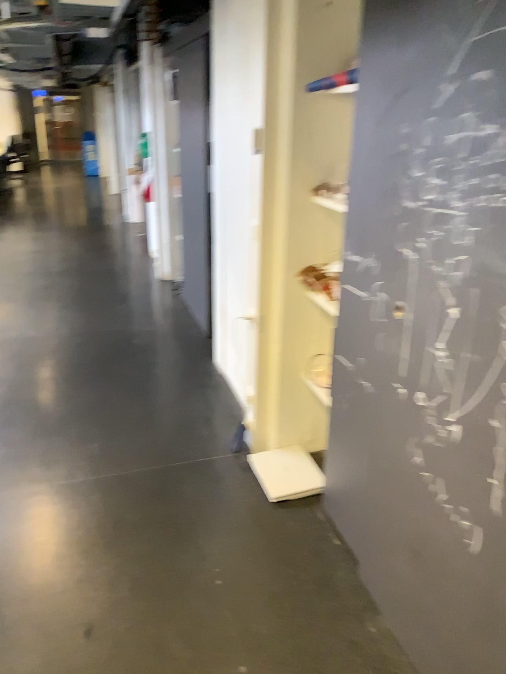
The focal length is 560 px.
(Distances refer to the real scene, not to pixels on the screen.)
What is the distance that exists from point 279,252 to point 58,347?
2.19m

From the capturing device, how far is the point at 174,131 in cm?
480

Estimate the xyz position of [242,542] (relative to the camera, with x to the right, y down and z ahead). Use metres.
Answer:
(-0.04, 0.83, 2.18)

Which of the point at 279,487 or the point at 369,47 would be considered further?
the point at 279,487

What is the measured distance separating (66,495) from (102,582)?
1.82 feet

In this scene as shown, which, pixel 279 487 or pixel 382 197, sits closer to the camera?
pixel 382 197

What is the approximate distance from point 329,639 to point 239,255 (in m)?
1.85

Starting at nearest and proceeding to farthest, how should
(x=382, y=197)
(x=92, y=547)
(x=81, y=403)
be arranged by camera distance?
(x=382, y=197)
(x=92, y=547)
(x=81, y=403)

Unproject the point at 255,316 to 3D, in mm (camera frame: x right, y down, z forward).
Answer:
(17, -63, 2557)

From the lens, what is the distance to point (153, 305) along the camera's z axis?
15.7 ft

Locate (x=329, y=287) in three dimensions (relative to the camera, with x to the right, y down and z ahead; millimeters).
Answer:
(327, -180, 2357)

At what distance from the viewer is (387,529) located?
1785 millimetres

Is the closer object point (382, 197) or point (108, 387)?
point (382, 197)

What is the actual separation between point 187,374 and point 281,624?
1952 millimetres

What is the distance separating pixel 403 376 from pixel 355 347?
373mm

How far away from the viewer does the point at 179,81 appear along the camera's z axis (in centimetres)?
441

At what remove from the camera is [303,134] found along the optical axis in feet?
7.27

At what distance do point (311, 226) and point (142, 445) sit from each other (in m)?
1.37

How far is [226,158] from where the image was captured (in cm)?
308

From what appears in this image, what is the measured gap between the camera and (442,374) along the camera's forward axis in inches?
56.0

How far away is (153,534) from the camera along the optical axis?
2.21 metres

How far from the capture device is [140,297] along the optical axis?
16.3 feet

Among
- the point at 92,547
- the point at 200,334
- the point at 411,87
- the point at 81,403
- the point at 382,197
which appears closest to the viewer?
the point at 411,87
